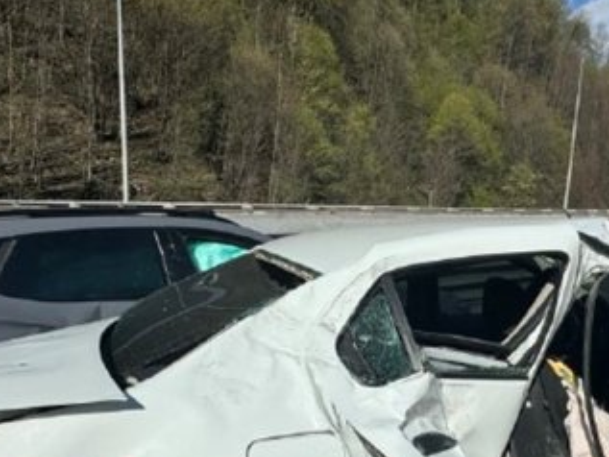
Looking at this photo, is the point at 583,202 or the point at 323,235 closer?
the point at 323,235

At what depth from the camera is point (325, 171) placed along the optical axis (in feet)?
119

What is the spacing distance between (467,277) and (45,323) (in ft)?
6.96

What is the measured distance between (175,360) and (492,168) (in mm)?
50750

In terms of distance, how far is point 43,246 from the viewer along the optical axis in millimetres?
3894

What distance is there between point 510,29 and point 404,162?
32.6 m

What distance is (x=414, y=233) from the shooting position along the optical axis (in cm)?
250

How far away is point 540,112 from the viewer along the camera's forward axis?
5867 cm

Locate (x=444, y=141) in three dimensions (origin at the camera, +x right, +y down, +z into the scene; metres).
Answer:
(9.20, -5.46, 46.89)

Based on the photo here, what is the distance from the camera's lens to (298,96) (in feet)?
116

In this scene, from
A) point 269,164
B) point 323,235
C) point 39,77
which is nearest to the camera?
point 323,235

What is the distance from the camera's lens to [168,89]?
30.8 m

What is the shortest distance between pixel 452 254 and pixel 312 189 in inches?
1333

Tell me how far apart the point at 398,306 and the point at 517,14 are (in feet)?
242

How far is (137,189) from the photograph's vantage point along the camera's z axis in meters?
28.4

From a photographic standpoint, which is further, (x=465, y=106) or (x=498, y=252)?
(x=465, y=106)

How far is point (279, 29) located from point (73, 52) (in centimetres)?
1391

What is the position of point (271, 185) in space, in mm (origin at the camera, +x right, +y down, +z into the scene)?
(-1413, -1839, 33660)

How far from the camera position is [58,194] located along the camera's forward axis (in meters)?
25.8

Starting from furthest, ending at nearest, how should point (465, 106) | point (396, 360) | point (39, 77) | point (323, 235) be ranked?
point (465, 106)
point (39, 77)
point (323, 235)
point (396, 360)

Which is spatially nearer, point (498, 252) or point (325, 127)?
point (498, 252)

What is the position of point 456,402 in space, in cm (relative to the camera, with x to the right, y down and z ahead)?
(53, 60, 237)

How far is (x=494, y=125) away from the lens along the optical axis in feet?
182
